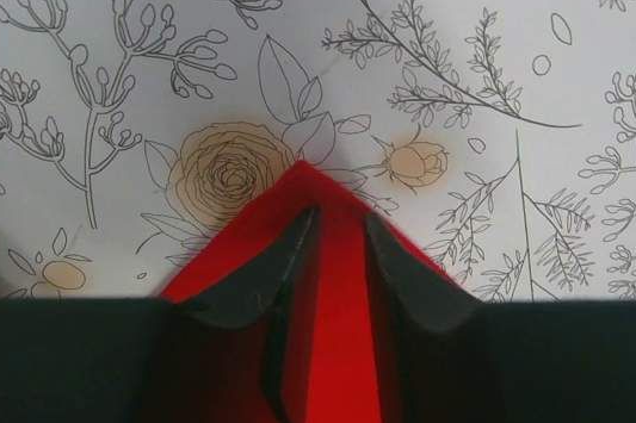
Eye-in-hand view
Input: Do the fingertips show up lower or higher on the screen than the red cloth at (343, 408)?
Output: higher
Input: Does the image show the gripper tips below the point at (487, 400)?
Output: no
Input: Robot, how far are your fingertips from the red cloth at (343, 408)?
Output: 10.4 centimetres
